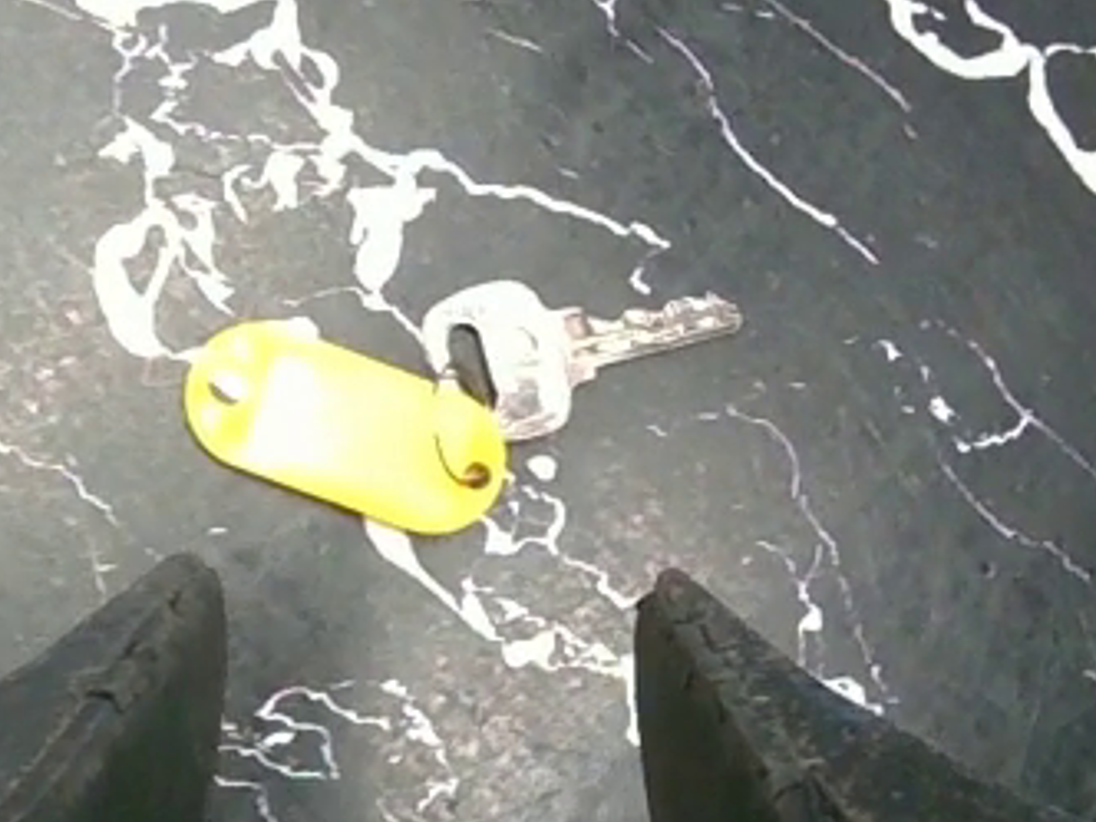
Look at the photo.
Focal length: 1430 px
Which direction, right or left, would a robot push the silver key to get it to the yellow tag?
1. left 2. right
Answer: 1
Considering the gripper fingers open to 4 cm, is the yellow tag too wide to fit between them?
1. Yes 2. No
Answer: 2
